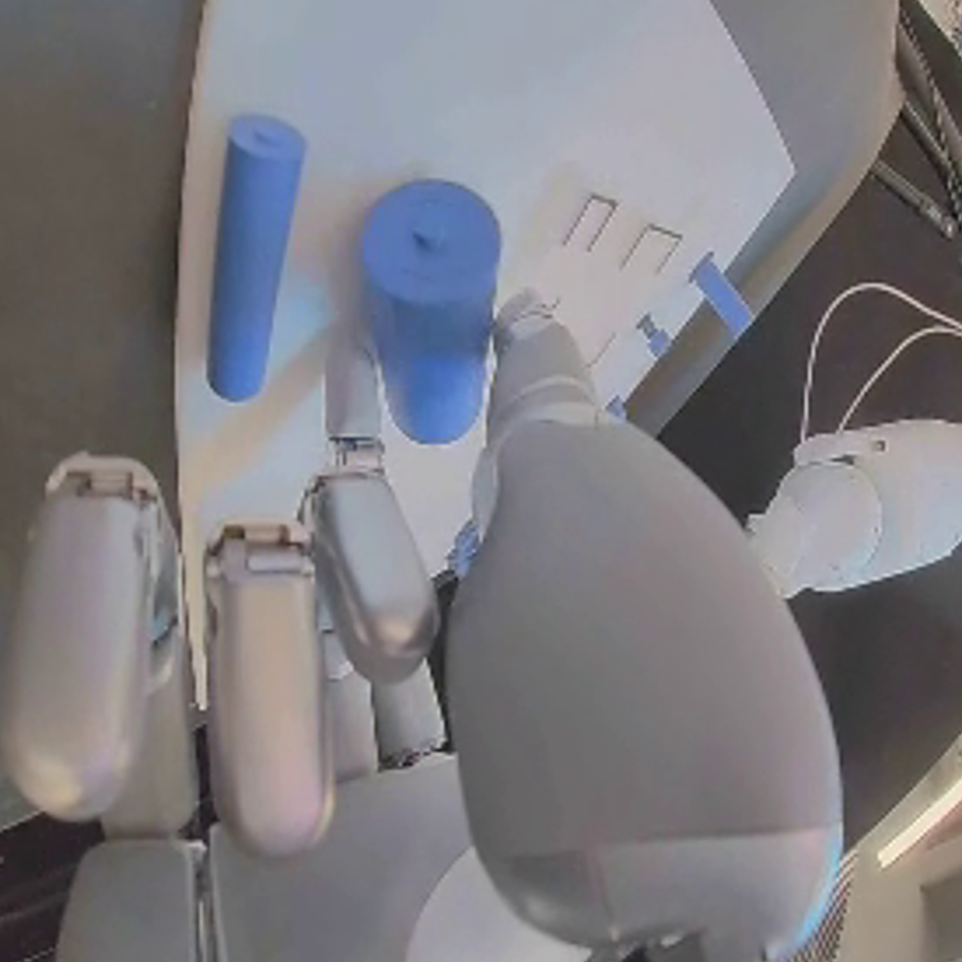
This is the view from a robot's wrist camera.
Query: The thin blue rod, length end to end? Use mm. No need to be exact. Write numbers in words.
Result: forty-nine millimetres
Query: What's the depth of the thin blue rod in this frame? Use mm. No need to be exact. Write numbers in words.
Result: seventy-nine millimetres
